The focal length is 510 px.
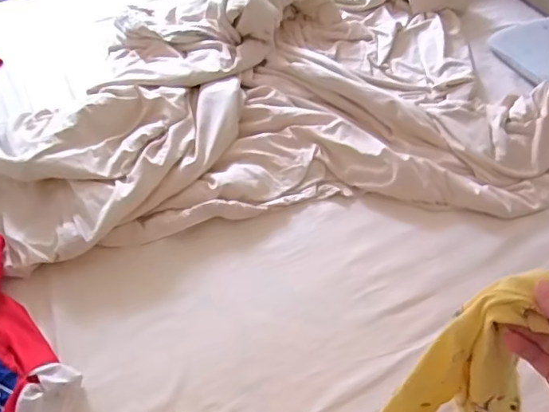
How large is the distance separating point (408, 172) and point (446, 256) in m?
0.197

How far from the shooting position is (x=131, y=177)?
3.345 feet

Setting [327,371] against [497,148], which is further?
[497,148]

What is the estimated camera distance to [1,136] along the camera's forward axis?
1112 millimetres

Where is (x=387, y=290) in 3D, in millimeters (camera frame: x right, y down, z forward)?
(207, 154, 923)

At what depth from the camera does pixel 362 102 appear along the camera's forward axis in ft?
3.917

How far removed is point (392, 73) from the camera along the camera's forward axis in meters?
1.338

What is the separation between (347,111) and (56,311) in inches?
29.47

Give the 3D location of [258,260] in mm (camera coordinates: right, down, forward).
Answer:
(-29, 104, 973)

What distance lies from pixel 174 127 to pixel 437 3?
90.5 centimetres

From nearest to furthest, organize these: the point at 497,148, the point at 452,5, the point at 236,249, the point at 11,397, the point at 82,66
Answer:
the point at 11,397 → the point at 236,249 → the point at 497,148 → the point at 82,66 → the point at 452,5

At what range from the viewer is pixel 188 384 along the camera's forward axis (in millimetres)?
856

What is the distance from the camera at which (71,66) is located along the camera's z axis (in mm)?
1387

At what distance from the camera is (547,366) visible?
33.3 centimetres

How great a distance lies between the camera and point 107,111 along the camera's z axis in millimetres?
1099

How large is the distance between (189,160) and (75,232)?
10.15 inches

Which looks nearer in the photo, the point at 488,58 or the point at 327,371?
the point at 327,371

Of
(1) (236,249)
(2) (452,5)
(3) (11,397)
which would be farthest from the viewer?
(2) (452,5)

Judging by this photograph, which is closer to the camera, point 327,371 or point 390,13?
point 327,371

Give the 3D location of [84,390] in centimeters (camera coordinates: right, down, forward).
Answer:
(-30.1, 29.6, 83.7)

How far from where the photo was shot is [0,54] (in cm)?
142.5

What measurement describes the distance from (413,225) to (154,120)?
0.584m

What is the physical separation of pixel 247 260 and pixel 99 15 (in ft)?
3.314
